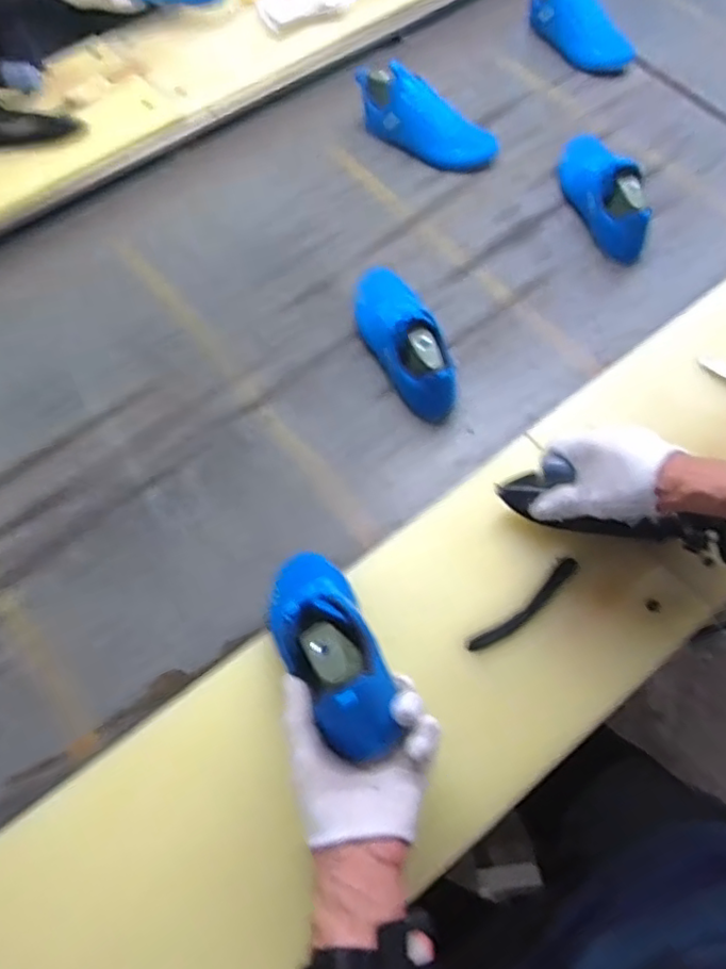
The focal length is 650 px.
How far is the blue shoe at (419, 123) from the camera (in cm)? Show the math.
Edge pixels: (356, 71), (491, 164)
Physical size across the line of sight ≈ 25.3 cm
Size in the image = √((491 − 356)² + (164 − 71)²) = 164 px
Distance = focal length × physical size / size in the image = 650 × 25.3 / 164 = 100.3 cm
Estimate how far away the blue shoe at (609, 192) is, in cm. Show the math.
Edge pixels: (567, 142), (641, 255)
Physical size across the line of sight ≈ 18.5 cm
Size in the image = √((641 − 567)² + (255 − 142)²) = 135 px
Distance = focal length × physical size / size in the image = 650 × 18.5 / 135 = 89.1 cm
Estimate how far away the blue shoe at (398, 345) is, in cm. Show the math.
Edge pixels: (362, 274), (452, 411)
Physical size across the line of sight ≈ 19.8 cm
Size in the image = √((452 − 362)² + (411 − 274)²) = 164 px
Distance = focal length × physical size / size in the image = 650 × 19.8 / 164 = 78.5 cm
